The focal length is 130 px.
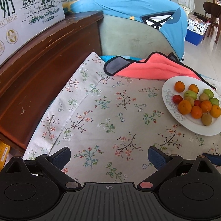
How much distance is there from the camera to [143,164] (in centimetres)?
21.2

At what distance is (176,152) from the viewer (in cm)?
21.7

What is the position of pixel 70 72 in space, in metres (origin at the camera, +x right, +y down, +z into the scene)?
(-0.111, -0.107, 0.328)

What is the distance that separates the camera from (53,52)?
0.813 ft

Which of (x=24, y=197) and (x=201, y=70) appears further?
(x=201, y=70)

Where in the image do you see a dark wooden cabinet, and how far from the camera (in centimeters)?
[33,76], 21.8 centimeters

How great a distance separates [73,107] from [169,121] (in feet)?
0.75

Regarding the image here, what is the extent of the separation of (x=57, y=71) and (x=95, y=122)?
158mm

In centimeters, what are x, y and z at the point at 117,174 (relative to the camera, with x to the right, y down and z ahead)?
(1.2, 11.4, 20.6)

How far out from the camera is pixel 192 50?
1165 millimetres

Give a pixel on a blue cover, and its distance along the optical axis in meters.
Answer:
(126,10), 0.320 meters

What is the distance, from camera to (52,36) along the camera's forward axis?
21.3 centimetres

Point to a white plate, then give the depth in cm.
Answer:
[211,129], 22.5 cm

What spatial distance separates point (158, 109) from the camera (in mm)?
286

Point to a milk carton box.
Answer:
[7, 31]

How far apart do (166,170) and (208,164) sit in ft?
0.12

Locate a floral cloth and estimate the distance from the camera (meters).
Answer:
(109,110), 0.291 meters

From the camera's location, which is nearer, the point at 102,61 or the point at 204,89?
the point at 204,89

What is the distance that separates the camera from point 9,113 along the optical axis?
184mm

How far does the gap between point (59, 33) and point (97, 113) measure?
0.678ft

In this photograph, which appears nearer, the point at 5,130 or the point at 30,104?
the point at 5,130

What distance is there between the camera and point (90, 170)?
8.44 inches
